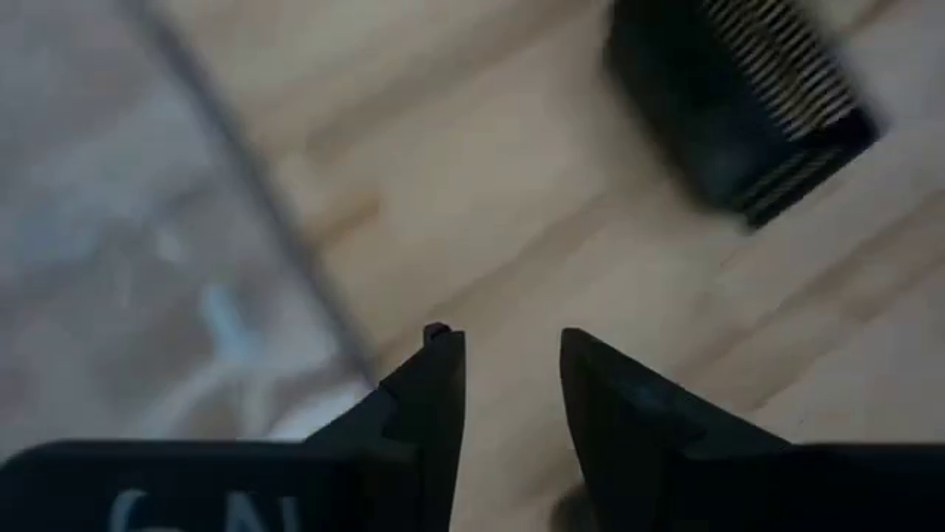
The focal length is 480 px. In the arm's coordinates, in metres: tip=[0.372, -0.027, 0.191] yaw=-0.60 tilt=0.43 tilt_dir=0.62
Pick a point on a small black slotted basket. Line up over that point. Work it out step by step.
Small black slotted basket: at (727, 67)
Where the gripper would land: (445, 316)
Error right in the picture ≈ 0.166 m
Error up in the picture ≈ 0.151 m
Picture right, in the arm's axes = (cos(yaw), sin(yaw)) = (cos(-0.60), sin(-0.60)) = (0.825, -0.565)
Picture up, in the arm's axes = (-sin(yaw), cos(yaw)) = (0.565, 0.825)
Move = error right · picture right + error up · picture up = 0.166 · (0.825, -0.565) + 0.151 · (0.565, 0.825) = (0.222, 0.031) m
New position = tip + move = (0.372, -0.027) + (0.222, 0.031) = (0.594, 0.004) m
Length of the move = √(0.222² + 0.031²) = 0.224 m
Already lined up (within 0.02 m)? 0.224 ≥ 0.02, so no
